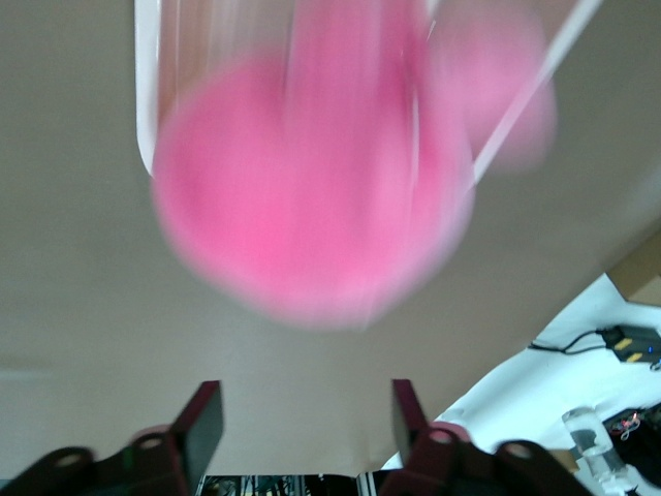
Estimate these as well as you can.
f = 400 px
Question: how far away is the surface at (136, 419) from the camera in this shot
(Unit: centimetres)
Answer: 81.6

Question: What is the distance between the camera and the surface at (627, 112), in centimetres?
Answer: 44.3

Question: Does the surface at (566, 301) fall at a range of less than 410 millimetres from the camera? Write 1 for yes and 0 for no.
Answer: 0

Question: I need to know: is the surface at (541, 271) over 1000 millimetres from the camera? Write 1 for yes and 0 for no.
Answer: 0

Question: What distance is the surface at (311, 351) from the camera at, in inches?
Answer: 28.1

